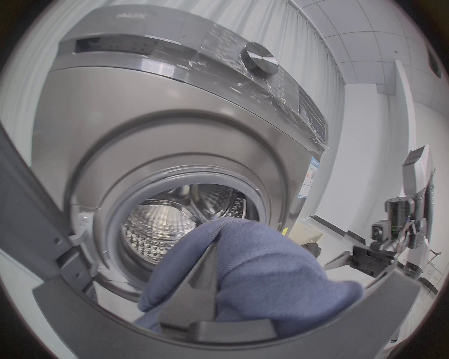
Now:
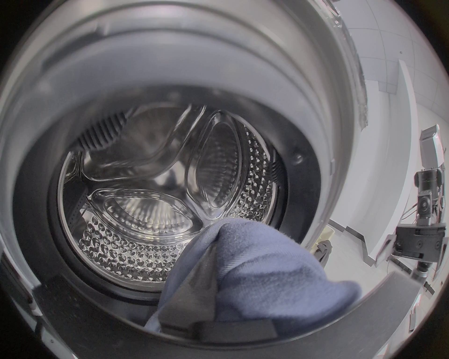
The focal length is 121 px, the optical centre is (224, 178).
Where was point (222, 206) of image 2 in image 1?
[219, 212]
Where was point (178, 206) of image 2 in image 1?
[184, 211]
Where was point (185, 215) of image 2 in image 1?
[190, 218]
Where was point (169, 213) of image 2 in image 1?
[178, 217]
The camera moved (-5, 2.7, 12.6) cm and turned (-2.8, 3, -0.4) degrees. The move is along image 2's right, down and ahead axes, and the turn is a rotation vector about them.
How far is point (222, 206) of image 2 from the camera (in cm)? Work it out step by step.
Same point in image 1: (219, 212)
Lens distortion: small
Without the rotation = (219, 212) rotated by (2.8, -3, 0.4) degrees = (213, 206)
Shift in x = 213 - 222 = -9 px, too small to triangulate
Estimated depth ≈ 46.3 cm
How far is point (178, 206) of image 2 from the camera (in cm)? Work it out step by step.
Same point in image 1: (184, 211)
Lens distortion: small
Without the rotation = (184, 211) rotated by (2.8, -3, 0.4) degrees = (177, 205)
Shift in x = 177 - 178 = -1 px, too small to triangulate
Estimated depth ≈ 36.2 cm
